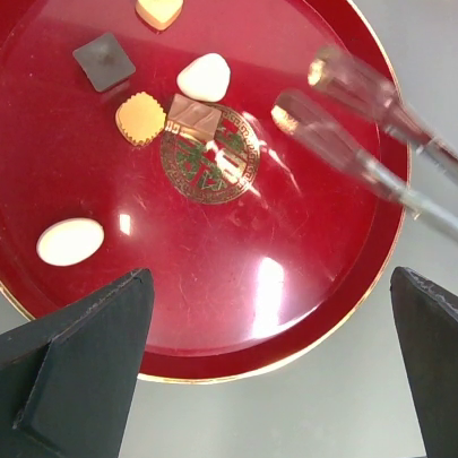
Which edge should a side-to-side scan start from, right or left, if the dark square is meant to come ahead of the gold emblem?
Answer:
Left
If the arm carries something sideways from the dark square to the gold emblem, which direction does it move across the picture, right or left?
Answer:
Right
